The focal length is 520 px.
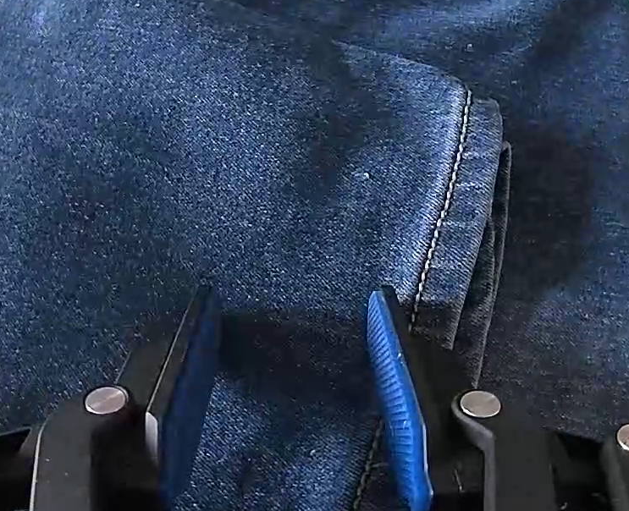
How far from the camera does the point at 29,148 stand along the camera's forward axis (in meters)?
0.14

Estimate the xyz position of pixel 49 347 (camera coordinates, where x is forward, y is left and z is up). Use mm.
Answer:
(120, 67, -25)

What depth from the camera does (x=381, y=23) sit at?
0.18 meters

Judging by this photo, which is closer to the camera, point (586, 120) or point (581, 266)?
point (581, 266)

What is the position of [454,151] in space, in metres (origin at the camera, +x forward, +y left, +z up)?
(0.142, -0.040, 0.029)

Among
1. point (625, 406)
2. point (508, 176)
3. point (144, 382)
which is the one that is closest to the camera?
point (144, 382)

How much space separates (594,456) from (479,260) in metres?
0.07

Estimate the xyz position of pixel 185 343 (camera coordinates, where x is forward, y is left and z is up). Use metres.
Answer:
(0.095, 0.024, -0.017)

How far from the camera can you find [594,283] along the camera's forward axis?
0.461 feet

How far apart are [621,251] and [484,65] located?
82 millimetres

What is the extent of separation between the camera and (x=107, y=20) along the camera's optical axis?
158 millimetres

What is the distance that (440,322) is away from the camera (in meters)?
0.13

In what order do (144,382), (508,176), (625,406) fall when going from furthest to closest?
1. (508,176)
2. (625,406)
3. (144,382)

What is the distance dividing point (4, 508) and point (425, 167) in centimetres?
12.9

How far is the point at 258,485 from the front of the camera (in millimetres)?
111

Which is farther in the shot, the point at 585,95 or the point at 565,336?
the point at 585,95

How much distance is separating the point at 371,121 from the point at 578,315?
8.4 centimetres

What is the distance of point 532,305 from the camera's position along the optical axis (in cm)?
13.8

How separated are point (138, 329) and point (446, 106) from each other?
10.6cm

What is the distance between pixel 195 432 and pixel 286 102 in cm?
9.6

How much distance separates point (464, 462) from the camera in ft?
0.24

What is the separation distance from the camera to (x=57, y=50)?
0.15 metres

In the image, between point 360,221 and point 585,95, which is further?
point 585,95
